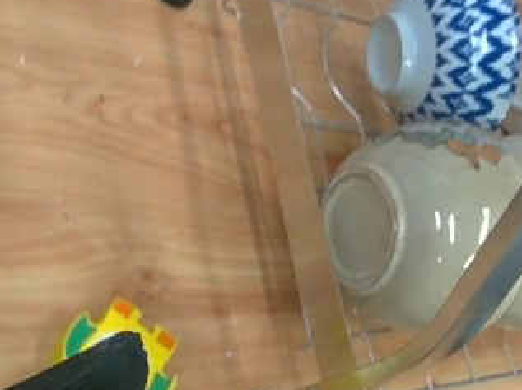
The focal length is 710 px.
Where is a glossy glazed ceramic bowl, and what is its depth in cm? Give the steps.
Location: (442, 38)
Edges: (369, 31), (520, 46)
Size in the image = sqrt((520 - 369)^2 + (46 - 31)^2) = 152 px
Real size ≈ 9.1 cm
Depth = focal length * real size / size in the image = 710 * 9.1 / 152 = 42.5 cm
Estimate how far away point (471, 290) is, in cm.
24.8
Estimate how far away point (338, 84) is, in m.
0.50
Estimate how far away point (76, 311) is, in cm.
33.3
